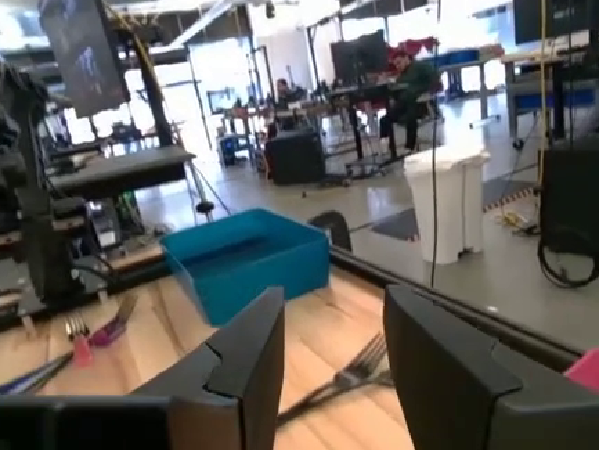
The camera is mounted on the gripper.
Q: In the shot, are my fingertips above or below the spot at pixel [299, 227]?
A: Below.
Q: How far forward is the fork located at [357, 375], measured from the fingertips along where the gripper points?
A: About 235mm.
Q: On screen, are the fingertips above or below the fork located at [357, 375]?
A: Above.
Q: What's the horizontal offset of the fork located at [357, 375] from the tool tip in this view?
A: 43mm to the right.
